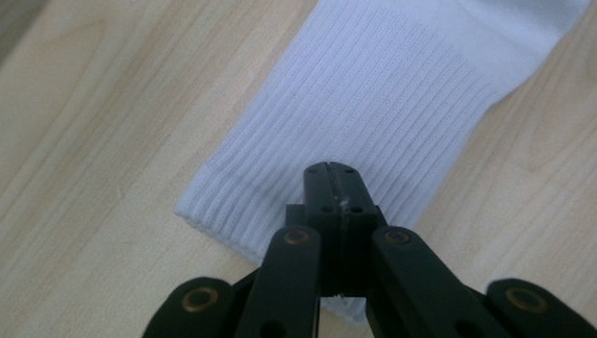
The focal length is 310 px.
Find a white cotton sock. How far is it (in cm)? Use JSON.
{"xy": [394, 99], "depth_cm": 11.7}
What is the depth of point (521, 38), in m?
0.12
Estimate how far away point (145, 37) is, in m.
0.12
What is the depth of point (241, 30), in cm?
11.8
